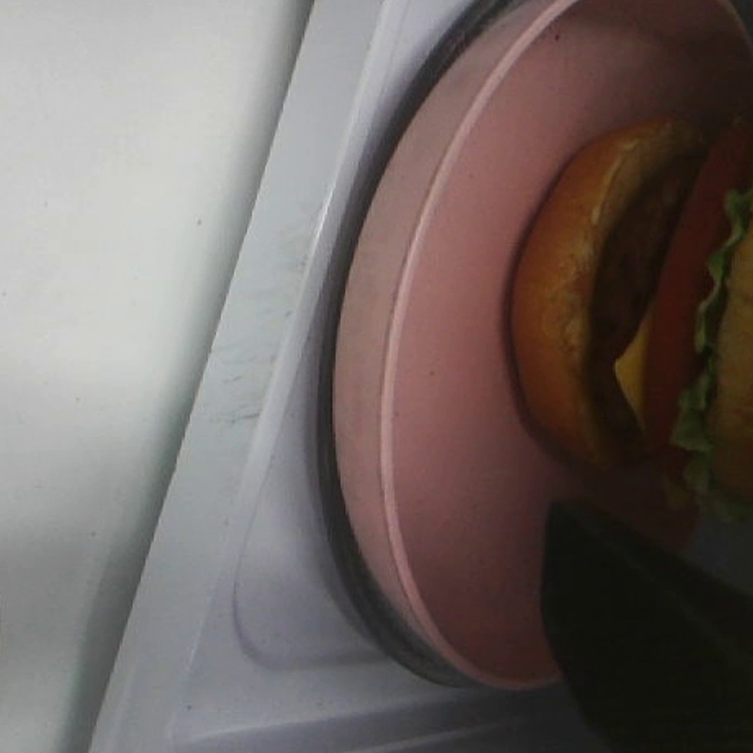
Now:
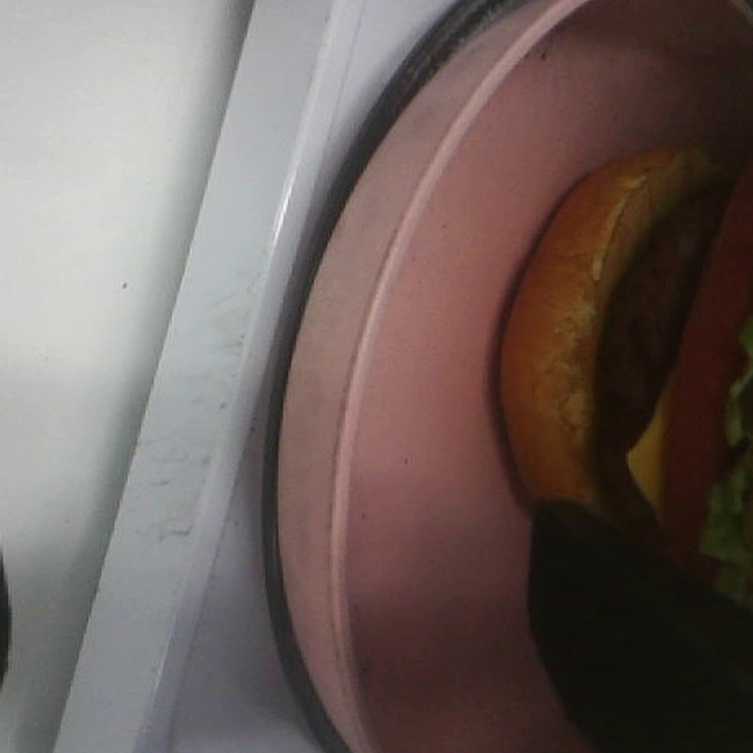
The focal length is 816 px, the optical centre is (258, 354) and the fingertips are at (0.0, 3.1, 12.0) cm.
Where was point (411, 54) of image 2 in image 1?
[451, 28]
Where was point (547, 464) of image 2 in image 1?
[548, 381]
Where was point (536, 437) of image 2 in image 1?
[540, 357]
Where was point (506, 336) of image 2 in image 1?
[518, 276]
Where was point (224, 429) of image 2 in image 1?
[288, 332]
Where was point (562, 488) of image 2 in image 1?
[560, 404]
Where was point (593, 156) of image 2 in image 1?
[597, 124]
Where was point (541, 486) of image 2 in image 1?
[542, 408]
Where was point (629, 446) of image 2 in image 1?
[616, 356]
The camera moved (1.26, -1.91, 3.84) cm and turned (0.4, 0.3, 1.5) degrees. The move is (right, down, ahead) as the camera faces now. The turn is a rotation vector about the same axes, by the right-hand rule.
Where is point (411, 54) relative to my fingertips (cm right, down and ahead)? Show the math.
Match in image 1: (451, 28)
Lens distortion: small, but there's too little parallax to triangulate reliably
Depth ≈ 17.3 cm
Right of the camera = (x - centre x) · depth / focal length = (411 - 258) · 17.3 / 816 = 3.2 cm
Down from the camera = (y - centre y) · depth / focal length = (54 - 354) · 17.3 / 816 = -6.4 cm
From the fingertips = (right, down, depth) - fingertips = (3.2, -6.4, 17.3) - (0.0, 3.1, 12.0) = (3.2, -9.5, 5.3) cm
Would closing now pinch that exact spot? no
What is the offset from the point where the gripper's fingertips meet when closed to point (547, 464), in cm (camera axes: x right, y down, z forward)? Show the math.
Match in image 1: (548, 381)
Lens distortion: small
With the camera's turn undone = (548, 381) rotated by (-0.4, -0.3, -1.5) degrees = (544, 379)
Shift in y = 379 - 464 = -85 px
Pixels from centre = 379 - 354 = 25 px
Depth = (focal length · move down - pixels from centre · move ahead) / shift = (816 · (-1.91) - 25 · 3.84) / (-85) = (-1558.56 - 96) / (-85) = -1654.56 / (-85) = 19.5 cm
Right of the camera = (x - centre x) · depth / focal length = (547 - 258) · 19.5 / 816 = 6.9 cm
Down from the camera = (y - centre y) · depth / focal length = (464 - 354) · 19.5 / 816 = 2.6 cm
From the fingertips = (right, down, depth) - fingertips = (6.9, 2.6, 19.5) - (0.0, 3.1, 12.0) = (6.9, -0.5, 7.5) cm
Would closing now pinch that exact spot? no
